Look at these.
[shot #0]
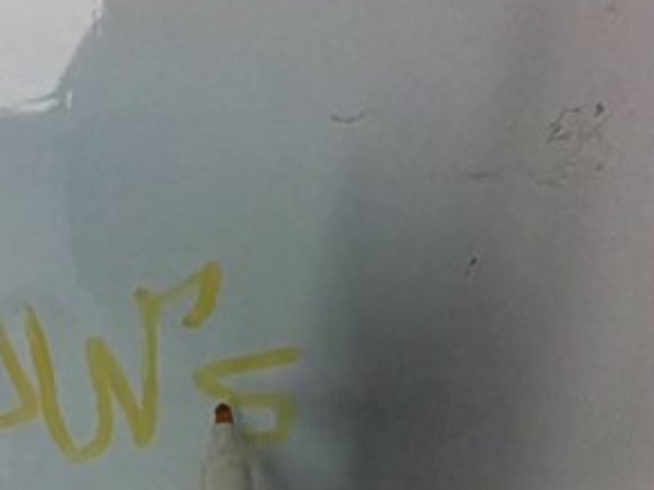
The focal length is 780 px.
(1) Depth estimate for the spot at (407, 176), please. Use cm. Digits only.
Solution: 13.4
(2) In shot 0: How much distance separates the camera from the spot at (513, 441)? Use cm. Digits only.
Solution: 15.7
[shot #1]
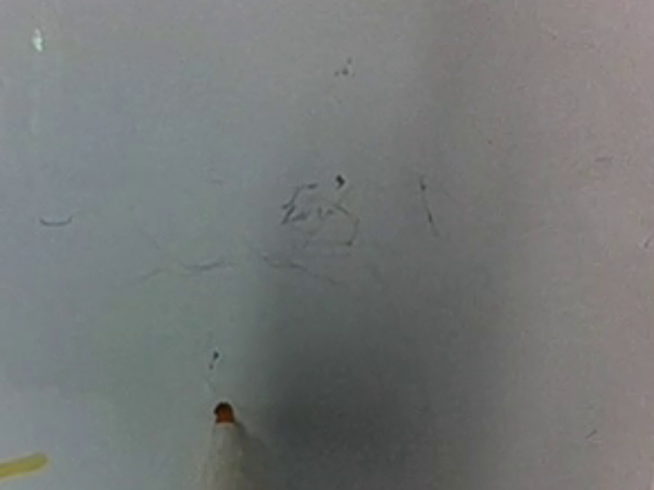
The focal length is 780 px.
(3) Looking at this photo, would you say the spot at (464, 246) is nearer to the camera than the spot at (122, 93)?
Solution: No.
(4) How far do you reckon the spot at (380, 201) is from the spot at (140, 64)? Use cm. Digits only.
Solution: 4.5
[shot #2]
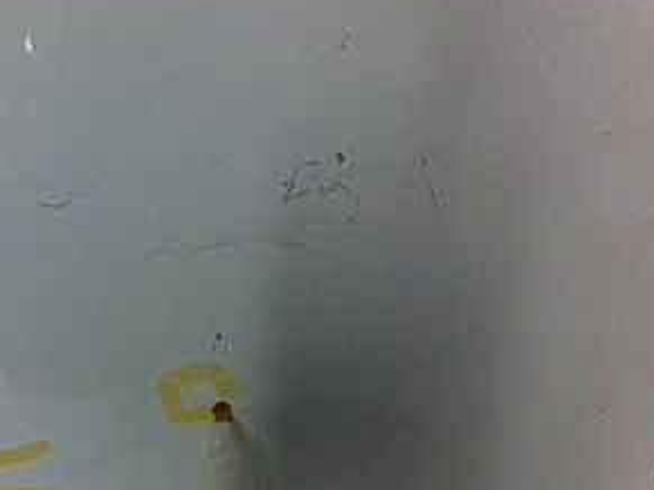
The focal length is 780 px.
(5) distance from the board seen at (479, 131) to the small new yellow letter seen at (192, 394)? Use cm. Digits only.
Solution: 6.8
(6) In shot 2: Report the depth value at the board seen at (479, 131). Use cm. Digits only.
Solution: 13.1
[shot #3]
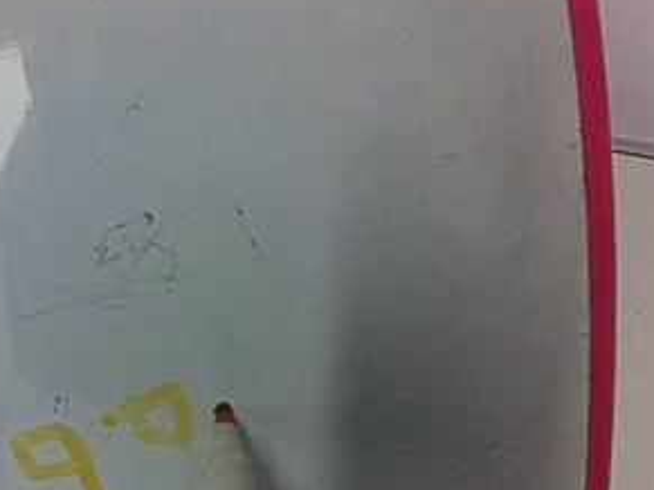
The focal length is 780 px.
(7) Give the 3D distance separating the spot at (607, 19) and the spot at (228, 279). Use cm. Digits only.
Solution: 38.5
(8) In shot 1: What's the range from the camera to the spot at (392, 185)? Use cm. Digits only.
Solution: 13.0
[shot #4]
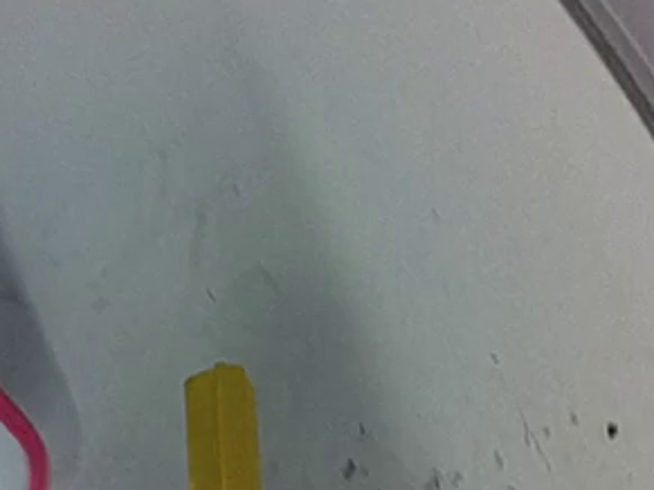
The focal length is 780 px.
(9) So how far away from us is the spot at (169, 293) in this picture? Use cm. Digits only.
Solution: 26.0
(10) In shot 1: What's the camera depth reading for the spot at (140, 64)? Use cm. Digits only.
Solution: 11.4
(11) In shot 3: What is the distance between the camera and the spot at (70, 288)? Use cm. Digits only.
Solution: 12.3
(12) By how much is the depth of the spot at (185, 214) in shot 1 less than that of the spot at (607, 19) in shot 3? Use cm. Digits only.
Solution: 31.1
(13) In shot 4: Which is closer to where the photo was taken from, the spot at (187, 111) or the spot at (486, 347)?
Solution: spot at (486, 347)
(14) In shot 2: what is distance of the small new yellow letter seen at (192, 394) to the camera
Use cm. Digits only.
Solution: 13.3
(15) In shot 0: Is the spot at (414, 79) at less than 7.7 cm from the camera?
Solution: No.
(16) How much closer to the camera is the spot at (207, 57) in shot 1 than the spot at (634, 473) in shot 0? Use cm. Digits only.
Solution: 5.0
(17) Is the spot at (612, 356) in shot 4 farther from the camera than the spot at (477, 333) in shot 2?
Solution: Yes.
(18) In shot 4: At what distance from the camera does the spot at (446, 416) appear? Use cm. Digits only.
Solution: 24.0
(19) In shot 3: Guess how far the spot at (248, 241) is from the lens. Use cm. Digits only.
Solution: 12.8
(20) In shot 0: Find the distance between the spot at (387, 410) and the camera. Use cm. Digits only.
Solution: 15.0
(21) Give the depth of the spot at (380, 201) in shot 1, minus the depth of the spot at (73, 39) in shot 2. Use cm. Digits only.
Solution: 2.0
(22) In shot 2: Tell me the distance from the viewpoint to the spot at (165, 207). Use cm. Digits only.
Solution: 12.2
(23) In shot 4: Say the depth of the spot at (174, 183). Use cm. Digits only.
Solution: 28.1
